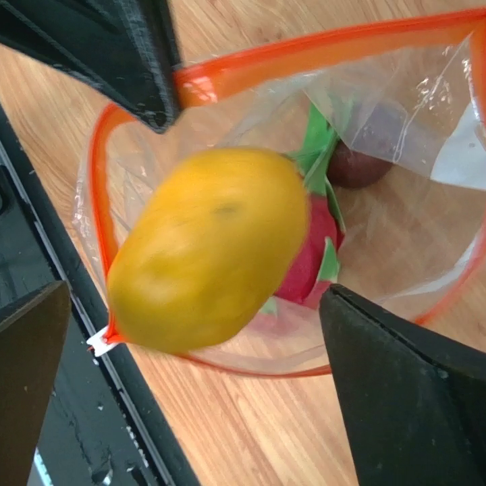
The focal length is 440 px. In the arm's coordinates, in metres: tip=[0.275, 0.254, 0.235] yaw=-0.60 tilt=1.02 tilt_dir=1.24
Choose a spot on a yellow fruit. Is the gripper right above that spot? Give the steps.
Yellow fruit: pixel (208, 248)
Spot straight below the gripper: (191, 291)
Gap right in the image: about 0.011 m
Gap up in the image: about 0.014 m
Image right, in the arm's axes = (cos(yaw), sin(yaw)) = (cos(-0.60), sin(-0.60)) = (0.825, -0.565)
Image up, in the arm's axes = (-sin(yaw), cos(yaw)) = (0.565, 0.825)
Move = gap right * image right + gap up * image up = 0.011 * (0.825, -0.565) + 0.014 * (0.565, 0.825) = (0.017, 0.005) m
New position = tip + move = (0.275, 0.254) + (0.017, 0.005) = (0.292, 0.259) m
Distance to move = sqrt(0.017^2 + 0.005^2) = 0.018 m
Lined up (within 0.02 m)? 0.018 < 0.02, so yes
